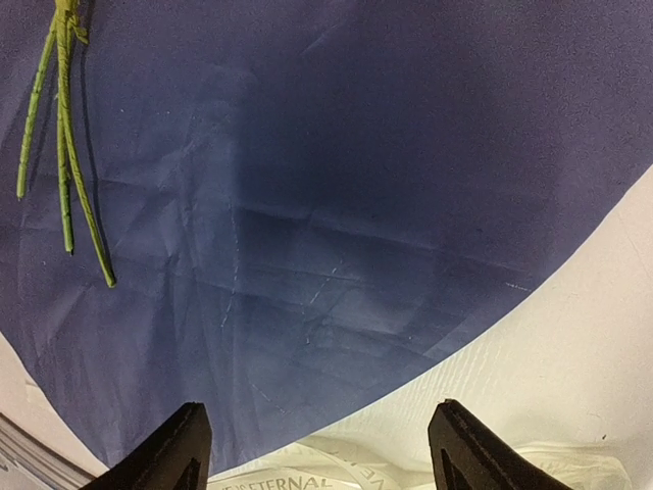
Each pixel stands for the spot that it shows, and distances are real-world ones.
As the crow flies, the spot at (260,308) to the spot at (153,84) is 116 millimeters.
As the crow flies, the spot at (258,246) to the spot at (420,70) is 98 millimeters.
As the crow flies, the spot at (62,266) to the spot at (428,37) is 229 millimeters.
